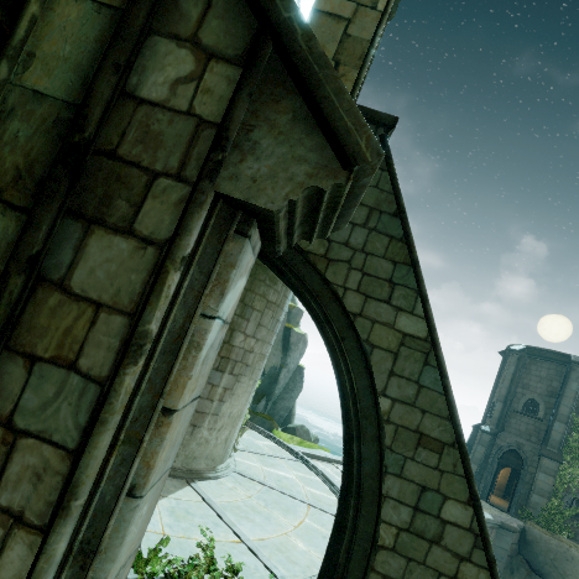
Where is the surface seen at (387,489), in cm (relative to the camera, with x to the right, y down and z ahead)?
(125, 260, 521)

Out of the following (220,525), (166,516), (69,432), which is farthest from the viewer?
(220,525)

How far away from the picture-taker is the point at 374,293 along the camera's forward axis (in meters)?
5.58

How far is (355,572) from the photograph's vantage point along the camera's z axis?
5110 millimetres

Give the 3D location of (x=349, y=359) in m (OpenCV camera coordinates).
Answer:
(0.80, 0.97, 5.50)

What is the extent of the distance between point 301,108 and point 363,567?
5.62m

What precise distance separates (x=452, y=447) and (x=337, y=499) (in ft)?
31.0

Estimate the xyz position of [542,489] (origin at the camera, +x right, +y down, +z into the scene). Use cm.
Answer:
(1366, 1093, 2257)

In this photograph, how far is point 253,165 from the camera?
1632mm

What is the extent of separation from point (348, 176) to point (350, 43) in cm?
555

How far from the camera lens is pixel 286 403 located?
2366 cm

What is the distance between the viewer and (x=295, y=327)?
76.7 feet

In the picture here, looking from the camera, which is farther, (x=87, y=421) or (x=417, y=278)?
(x=417, y=278)

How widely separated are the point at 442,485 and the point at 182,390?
479cm

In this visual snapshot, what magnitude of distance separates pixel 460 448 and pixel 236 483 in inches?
301

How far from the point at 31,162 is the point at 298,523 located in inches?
426

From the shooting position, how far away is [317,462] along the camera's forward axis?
17517 mm

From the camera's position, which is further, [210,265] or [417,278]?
[417,278]

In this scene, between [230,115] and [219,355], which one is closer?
[230,115]

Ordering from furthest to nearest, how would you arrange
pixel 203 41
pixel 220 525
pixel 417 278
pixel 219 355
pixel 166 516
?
pixel 219 355
pixel 220 525
pixel 166 516
pixel 417 278
pixel 203 41

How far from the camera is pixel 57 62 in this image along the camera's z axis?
163cm

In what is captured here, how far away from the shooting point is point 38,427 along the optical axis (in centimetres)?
146

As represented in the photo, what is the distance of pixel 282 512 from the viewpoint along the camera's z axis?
10338 mm
